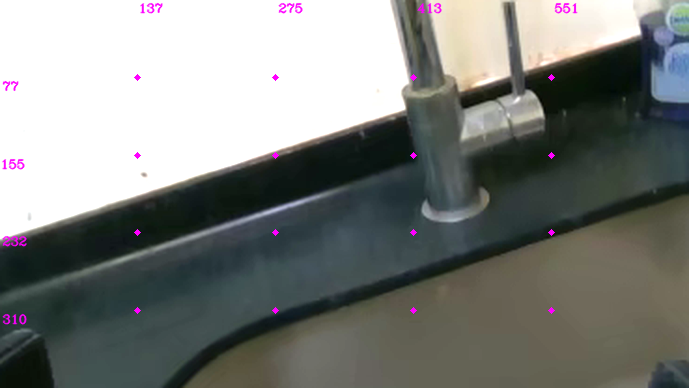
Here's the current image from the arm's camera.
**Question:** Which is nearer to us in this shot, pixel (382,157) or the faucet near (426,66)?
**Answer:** The faucet near (426,66)

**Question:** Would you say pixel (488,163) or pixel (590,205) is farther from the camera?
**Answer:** Pixel (488,163)

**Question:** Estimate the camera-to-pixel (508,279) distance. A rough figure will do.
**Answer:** Approximately 38 cm

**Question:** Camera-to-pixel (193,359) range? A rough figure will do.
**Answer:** Approximately 36 cm

